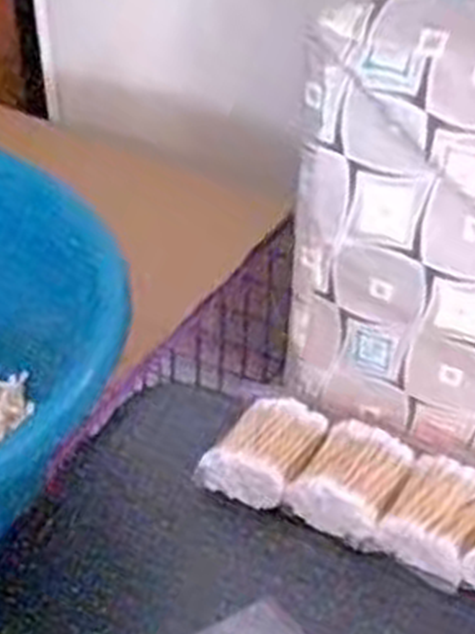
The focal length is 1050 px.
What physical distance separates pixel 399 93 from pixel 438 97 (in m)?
0.020

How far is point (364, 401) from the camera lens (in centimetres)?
71.9

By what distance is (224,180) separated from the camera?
3.698 ft

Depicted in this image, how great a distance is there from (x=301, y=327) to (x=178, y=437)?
0.118 metres

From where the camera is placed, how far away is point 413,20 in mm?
575

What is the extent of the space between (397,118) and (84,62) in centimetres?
52.4

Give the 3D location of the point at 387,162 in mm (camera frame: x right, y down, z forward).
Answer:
(81, -82, 610)

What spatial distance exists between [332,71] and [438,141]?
0.236ft

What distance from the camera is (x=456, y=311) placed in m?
0.642

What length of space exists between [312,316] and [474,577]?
19.6 centimetres

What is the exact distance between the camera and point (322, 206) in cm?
64.4

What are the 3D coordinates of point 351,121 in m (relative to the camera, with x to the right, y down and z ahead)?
(0.061, -0.103, 0.605)

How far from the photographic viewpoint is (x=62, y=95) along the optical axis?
107.8 cm

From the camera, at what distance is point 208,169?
1.120 metres

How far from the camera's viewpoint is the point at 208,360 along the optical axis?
90.5cm

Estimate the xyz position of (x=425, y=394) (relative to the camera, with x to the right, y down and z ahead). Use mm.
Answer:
(121, 52, 696)

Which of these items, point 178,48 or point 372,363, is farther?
point 178,48

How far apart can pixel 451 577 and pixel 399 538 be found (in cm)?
3.9

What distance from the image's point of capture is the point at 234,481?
0.682 meters
